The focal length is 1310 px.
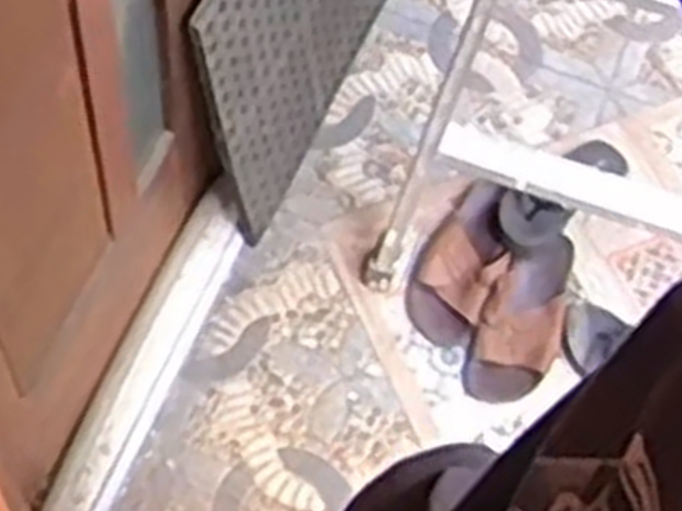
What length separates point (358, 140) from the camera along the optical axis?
6.334 ft

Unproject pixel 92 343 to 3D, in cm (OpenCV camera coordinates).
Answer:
(-31.1, 10.9, 164.0)

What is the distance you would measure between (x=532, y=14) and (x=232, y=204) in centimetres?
58.8

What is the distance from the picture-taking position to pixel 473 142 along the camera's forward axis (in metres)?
1.618

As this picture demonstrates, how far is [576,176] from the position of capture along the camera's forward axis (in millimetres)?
1592

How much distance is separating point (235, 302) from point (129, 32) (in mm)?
486

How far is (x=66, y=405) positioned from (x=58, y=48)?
581 millimetres

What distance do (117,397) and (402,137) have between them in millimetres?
582

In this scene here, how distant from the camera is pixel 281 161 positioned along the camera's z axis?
69.78 inches

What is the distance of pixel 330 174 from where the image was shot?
189.5cm

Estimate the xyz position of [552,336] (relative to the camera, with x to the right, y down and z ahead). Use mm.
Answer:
(282, 107, 1763)

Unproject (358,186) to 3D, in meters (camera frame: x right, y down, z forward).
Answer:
(0.026, -0.101, 1.905)

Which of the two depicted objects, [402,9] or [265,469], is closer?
[265,469]

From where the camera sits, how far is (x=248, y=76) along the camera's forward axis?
1.589m

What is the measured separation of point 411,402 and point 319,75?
47.4 centimetres

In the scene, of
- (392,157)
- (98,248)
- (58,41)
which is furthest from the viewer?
(392,157)

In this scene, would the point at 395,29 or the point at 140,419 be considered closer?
the point at 140,419

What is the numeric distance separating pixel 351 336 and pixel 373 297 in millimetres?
62

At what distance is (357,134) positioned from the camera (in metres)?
1.932

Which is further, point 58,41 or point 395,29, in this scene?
point 395,29

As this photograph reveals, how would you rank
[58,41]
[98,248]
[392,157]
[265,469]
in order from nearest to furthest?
1. [58,41]
2. [98,248]
3. [265,469]
4. [392,157]

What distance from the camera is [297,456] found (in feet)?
5.541

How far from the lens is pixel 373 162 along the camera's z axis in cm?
192.7
